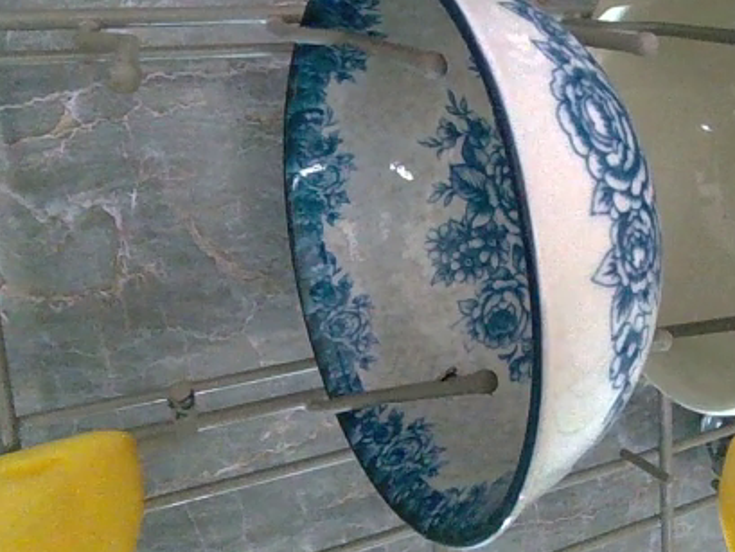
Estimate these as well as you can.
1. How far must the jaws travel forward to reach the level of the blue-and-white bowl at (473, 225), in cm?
9.5 centimetres.
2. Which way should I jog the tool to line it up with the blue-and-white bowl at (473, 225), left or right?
Right.
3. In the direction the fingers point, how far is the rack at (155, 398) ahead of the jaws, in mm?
96 millimetres.
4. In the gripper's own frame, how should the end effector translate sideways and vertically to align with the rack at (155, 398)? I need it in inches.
3.3 inches to the left, 2.9 inches down.
